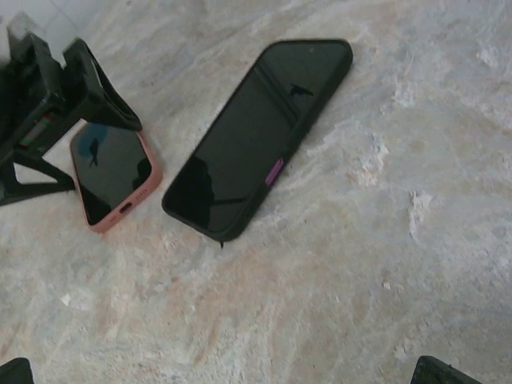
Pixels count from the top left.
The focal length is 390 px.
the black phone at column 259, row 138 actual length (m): 0.148
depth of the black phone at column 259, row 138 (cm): 24.4
